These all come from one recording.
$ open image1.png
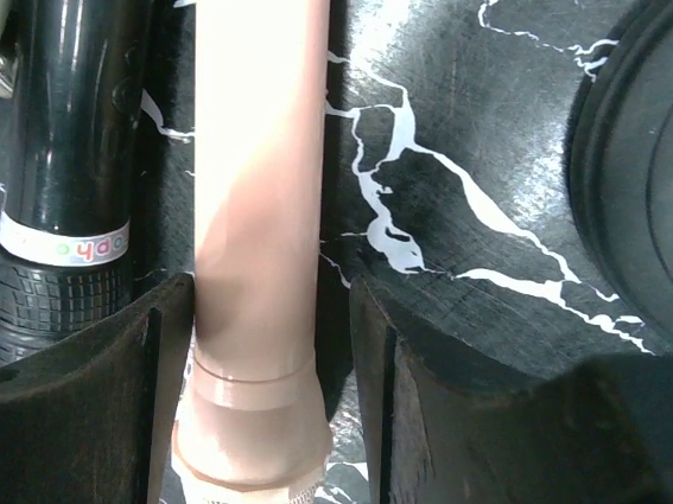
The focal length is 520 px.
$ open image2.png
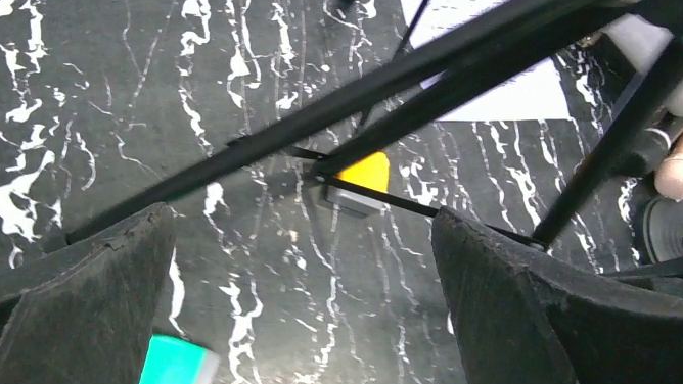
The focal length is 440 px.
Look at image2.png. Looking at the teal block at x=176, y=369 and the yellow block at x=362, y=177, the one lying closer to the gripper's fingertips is the teal block.
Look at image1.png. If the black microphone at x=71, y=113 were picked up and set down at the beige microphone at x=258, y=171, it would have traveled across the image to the right.
